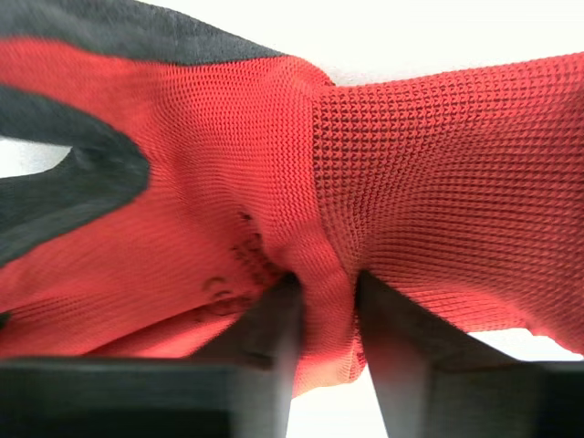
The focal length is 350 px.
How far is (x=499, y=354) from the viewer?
58mm

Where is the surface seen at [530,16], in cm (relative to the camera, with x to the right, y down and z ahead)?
(6.3, -5.5, 9.4)

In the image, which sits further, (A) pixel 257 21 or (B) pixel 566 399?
(A) pixel 257 21

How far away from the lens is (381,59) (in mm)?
98

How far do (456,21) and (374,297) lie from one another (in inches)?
3.02

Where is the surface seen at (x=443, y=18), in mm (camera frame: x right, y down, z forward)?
(39, -54, 94)

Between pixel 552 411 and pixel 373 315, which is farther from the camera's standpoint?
pixel 373 315

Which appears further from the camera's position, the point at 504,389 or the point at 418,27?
the point at 418,27

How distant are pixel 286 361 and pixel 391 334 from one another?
23 mm

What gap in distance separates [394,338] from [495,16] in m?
0.09

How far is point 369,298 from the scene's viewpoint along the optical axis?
0.09 m

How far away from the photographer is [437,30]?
95mm

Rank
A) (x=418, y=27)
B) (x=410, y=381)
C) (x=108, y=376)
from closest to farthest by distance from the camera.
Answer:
(x=108, y=376), (x=410, y=381), (x=418, y=27)

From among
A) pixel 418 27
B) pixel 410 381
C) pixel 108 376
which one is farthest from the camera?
pixel 418 27

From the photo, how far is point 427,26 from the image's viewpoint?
0.10 meters

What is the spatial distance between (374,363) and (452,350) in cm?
3.2

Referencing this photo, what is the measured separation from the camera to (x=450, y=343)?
6.2cm

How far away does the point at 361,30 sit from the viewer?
0.313 feet

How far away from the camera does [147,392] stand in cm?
3.5

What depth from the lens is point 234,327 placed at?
68mm

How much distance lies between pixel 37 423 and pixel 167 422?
0.01 meters

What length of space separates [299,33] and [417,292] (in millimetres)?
81

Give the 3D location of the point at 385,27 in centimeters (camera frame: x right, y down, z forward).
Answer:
(2.4, -5.2, 9.5)
